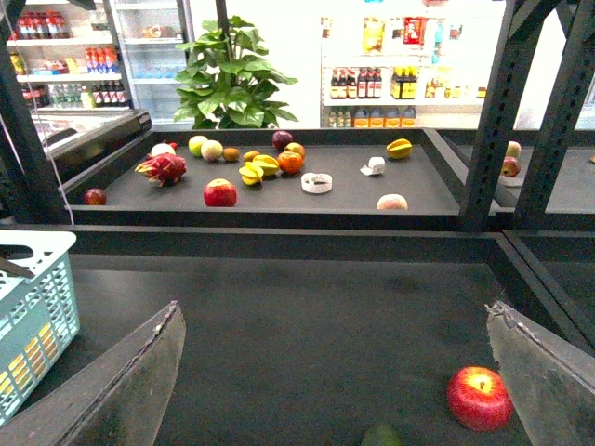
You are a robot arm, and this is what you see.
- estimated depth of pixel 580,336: 22 inches
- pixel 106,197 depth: 47 inches
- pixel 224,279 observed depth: 32 inches
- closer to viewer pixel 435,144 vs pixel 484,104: pixel 484,104
